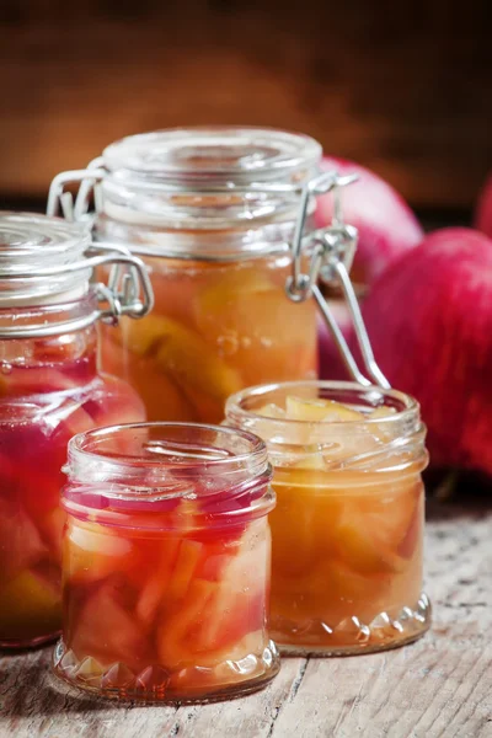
Q: Along the viewing direction, how far away is the red apple @ x=372, y=219?
a) 1.687 m b) 0.176 m c) 0.374 m d) 0.795 m
A: d
Q: how far apart the metal wire bail clasp @ x=332, y=272 and the red apple @ x=372, y=219
a) 0.382 m b) 0.139 m c) 0.230 m d) 0.084 m
A: b
Q: Which lies at the greater depth: pixel x=333, y=424 or the metal wire bail clasp @ x=332, y=272?
a) pixel x=333, y=424 b) the metal wire bail clasp @ x=332, y=272
A: b
Q: How far away from the viewer does the glass lid @ x=214, y=156 sit?
a) 0.658 m b) 0.940 m
A: a
Q: farther from camera: pixel x=150, y=53 or pixel x=349, y=518?
a) pixel x=150, y=53 b) pixel x=349, y=518
A: a
Q: How far is the small glass jar @ x=208, y=261 located from the glass lid @ x=214, y=156?
a) 0.122 m b) 0.052 m c) 0.080 m d) 0.034 m
A: b
Q: Along the viewing direction, how far away is pixel x=295, y=281?
a) 0.309 m b) 0.623 m c) 1.256 m d) 2.530 m
A: b
Q: How far off is the small glass jar @ x=208, y=261 from whoever took this picture?
a) 0.391 m b) 0.620 m
A: b
